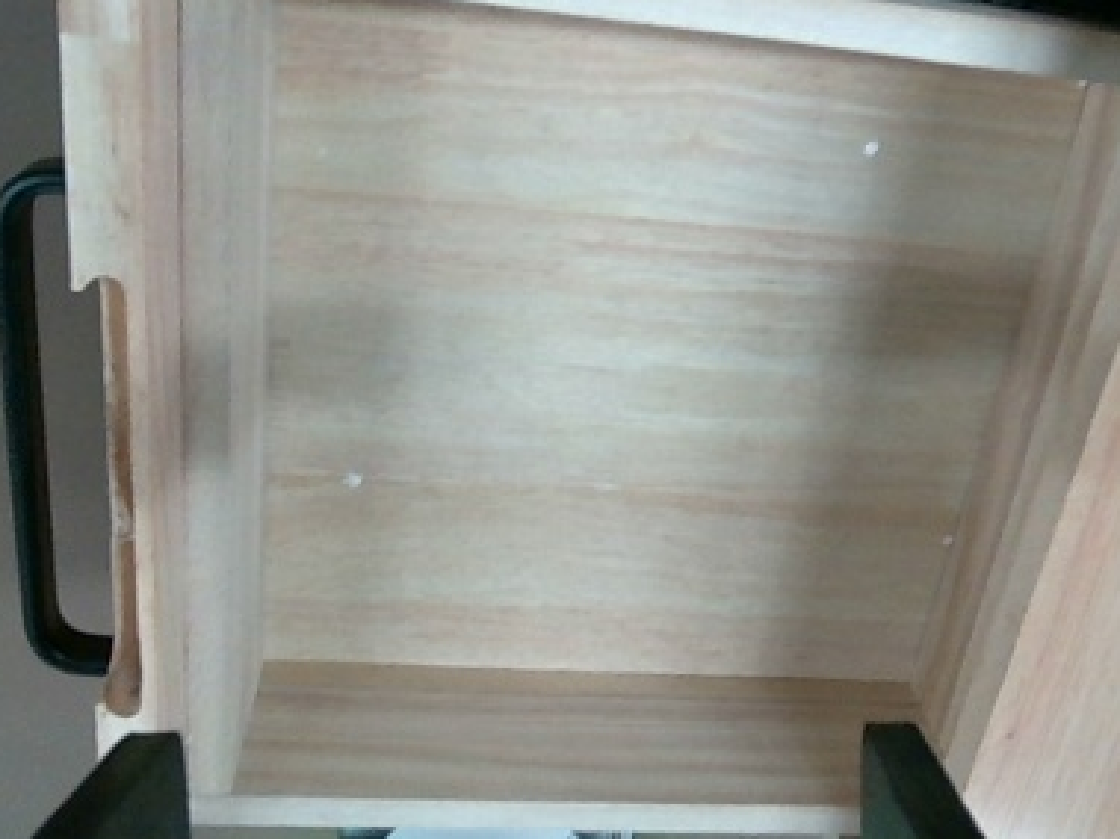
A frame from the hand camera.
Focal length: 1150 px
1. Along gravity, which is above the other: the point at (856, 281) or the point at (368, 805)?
point at (368, 805)
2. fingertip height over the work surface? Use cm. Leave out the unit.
44.1
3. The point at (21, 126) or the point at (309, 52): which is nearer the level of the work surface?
point at (21, 126)
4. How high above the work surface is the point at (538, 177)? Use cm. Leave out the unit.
21.5
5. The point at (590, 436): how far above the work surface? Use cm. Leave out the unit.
21.3
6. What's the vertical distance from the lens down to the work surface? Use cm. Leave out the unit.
57.1
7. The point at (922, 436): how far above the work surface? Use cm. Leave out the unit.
21.2
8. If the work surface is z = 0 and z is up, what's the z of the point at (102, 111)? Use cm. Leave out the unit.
31.8
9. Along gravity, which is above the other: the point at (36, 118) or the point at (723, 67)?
point at (723, 67)
